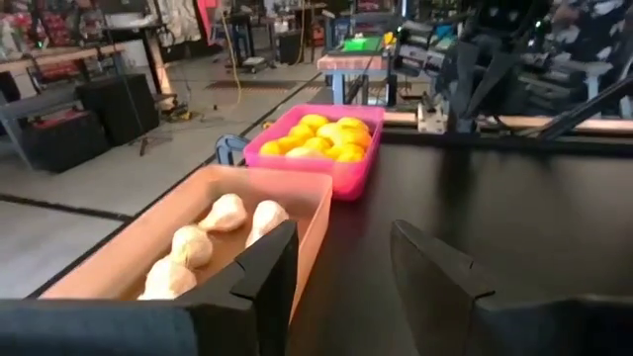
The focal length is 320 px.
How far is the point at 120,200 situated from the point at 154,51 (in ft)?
8.108

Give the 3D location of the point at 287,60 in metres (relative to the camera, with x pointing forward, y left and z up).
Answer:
(5.482, 0.536, 2.053)

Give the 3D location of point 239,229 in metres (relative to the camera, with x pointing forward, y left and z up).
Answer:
(0.415, 0.102, -0.064)

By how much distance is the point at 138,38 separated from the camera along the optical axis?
363.4cm

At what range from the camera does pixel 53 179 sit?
250.1cm

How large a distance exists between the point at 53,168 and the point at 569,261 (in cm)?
330.5

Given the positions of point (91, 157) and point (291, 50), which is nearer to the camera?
point (91, 157)

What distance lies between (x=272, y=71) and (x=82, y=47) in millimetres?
2808

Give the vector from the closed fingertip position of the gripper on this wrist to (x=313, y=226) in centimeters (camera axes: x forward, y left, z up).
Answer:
(21.6, 1.6, -2.8)

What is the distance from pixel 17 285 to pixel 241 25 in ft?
15.650

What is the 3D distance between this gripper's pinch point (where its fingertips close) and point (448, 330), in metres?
0.046

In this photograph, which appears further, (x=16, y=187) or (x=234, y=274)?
(x=16, y=187)

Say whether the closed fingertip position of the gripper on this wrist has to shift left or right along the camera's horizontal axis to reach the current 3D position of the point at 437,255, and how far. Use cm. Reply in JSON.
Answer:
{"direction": "right", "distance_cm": 1.9}

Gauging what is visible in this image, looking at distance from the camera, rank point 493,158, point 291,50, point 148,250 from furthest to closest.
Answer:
point 291,50
point 493,158
point 148,250

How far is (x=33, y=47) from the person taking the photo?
9.293 feet

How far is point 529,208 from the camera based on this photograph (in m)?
0.424

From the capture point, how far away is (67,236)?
1.846m

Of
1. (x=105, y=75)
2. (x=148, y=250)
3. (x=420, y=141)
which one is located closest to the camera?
(x=148, y=250)

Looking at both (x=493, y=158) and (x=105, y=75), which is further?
(x=105, y=75)

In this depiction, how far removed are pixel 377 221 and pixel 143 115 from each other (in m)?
3.453

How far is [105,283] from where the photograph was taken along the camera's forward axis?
0.989ft

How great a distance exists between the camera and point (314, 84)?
456.8cm

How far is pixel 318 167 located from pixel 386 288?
0.182 metres

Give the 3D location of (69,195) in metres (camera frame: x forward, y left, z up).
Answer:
(2.282, 1.791, -0.106)

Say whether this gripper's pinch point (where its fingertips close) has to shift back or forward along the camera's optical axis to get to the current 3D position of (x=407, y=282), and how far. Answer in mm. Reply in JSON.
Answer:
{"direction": "back", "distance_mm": 19}

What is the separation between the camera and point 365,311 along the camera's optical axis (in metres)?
0.299

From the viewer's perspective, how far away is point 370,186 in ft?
1.629
